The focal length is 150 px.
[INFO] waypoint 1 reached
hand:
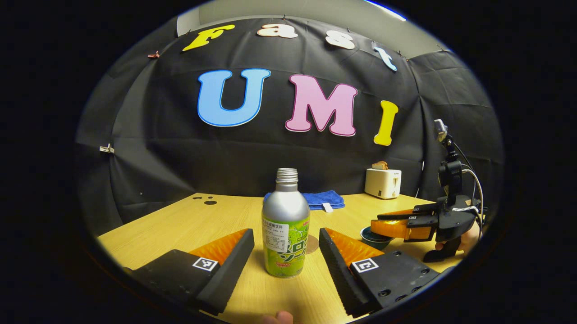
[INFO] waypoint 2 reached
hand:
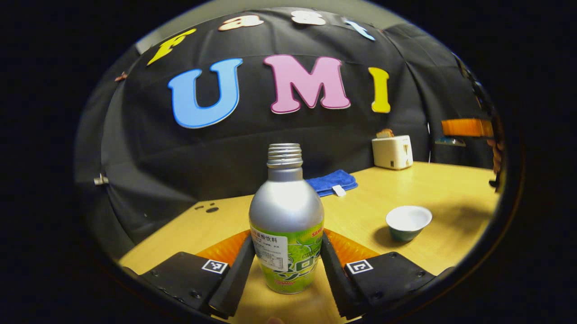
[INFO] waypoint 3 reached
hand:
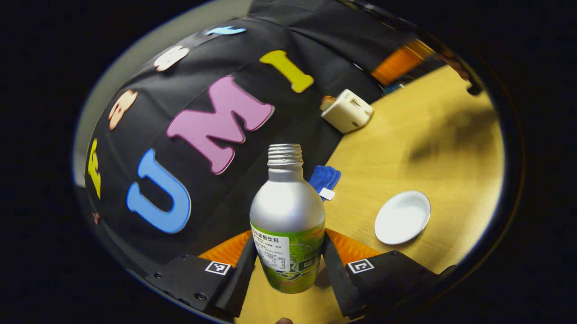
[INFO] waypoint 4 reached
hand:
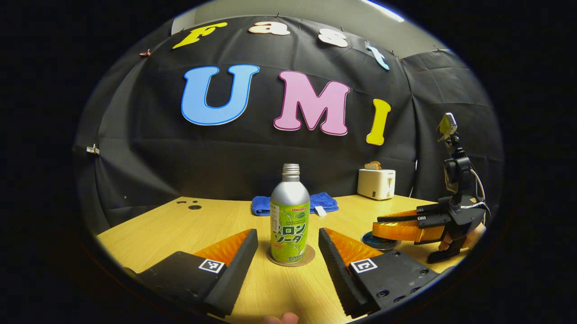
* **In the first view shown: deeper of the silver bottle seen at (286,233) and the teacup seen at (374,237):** teacup
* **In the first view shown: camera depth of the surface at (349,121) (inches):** 24
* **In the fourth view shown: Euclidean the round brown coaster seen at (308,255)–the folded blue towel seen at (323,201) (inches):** 14
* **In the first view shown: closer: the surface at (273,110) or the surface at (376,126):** surface at (273,110)
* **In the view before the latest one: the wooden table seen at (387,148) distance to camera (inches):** 13
